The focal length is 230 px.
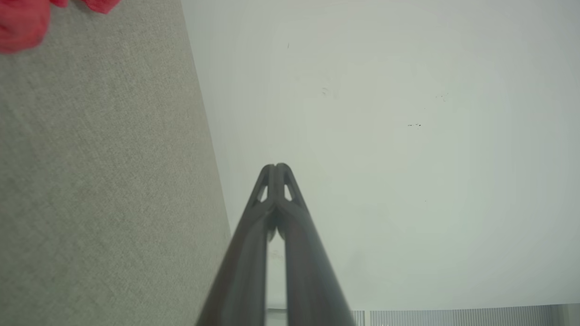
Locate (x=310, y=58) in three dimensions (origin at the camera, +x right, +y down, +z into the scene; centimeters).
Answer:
(4.6, -24.1, 52.3)

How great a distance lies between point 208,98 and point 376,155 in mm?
496

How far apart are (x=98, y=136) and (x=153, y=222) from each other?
0.103 metres

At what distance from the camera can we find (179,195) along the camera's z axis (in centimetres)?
28.1

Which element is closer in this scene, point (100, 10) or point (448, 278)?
point (100, 10)

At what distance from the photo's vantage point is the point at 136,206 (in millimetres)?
201

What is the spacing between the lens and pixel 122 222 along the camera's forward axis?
0.608 ft

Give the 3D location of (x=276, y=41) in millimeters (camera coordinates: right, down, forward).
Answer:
(-29, -270, 499)

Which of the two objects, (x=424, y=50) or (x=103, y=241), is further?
(x=424, y=50)

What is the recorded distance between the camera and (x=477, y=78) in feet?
1.817

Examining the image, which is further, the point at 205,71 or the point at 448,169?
the point at 448,169

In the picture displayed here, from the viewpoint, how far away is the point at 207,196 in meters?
0.377

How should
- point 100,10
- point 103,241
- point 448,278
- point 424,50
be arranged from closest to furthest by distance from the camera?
1. point 100,10
2. point 103,241
3. point 424,50
4. point 448,278

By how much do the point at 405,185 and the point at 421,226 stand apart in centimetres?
23.2

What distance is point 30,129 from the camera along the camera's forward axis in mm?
115

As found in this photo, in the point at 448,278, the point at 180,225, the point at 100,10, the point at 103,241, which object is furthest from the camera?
the point at 448,278

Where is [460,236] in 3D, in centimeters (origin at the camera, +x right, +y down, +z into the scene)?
(62.8, 27.3, 85.0)

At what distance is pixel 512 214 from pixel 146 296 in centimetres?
110.9

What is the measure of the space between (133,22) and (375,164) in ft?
2.163

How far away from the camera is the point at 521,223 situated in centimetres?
80.9

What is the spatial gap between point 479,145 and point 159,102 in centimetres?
81.6

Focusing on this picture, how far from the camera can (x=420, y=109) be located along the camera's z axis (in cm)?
60.3

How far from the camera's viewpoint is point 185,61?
0.299 m
